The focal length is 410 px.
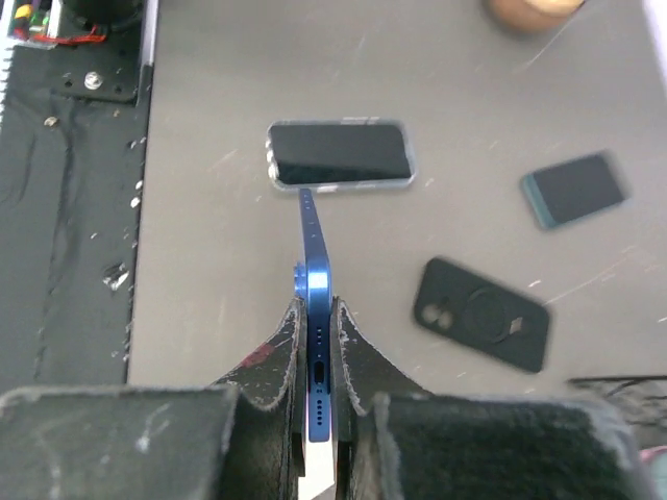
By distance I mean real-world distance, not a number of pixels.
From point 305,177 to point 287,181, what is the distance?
0.02 metres

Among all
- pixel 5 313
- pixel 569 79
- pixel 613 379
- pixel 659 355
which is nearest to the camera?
pixel 5 313

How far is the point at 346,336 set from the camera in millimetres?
104

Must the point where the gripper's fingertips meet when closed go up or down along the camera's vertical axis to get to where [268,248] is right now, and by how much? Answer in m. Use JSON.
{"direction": "up", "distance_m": 0.025}

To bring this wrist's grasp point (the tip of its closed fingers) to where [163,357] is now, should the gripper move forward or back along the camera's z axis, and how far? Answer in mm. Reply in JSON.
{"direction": "forward", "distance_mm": 183}

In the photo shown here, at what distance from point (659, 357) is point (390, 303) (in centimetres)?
33.1

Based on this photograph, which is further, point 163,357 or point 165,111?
point 165,111

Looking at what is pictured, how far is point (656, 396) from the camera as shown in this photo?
445mm

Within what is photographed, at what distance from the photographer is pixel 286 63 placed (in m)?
0.43

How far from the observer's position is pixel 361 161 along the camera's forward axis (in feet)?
1.36

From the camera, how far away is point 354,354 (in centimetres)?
9.3

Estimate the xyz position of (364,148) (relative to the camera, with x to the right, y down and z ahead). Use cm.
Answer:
(3.2, -10.8, 41.9)

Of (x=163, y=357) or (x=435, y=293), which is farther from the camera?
(x=435, y=293)

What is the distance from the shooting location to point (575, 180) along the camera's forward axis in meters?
0.49

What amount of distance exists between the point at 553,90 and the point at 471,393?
0.41 metres

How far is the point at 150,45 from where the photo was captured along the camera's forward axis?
398 millimetres

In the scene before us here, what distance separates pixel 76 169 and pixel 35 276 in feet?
0.32

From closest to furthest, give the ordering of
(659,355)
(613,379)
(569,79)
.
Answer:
(613,379)
(659,355)
(569,79)

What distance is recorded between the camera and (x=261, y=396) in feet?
0.23

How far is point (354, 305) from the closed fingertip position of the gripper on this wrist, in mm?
239

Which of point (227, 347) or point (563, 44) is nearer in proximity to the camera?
point (227, 347)

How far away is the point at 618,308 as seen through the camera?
18.25 inches

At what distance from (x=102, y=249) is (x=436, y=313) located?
30.4 centimetres

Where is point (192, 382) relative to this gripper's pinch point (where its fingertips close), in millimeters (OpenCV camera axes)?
(-112, 86, 184)

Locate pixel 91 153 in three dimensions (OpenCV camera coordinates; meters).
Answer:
(-0.213, -0.088, 0.356)

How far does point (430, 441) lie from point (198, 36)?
475mm

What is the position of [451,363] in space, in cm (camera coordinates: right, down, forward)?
(11.5, 10.6, 39.4)
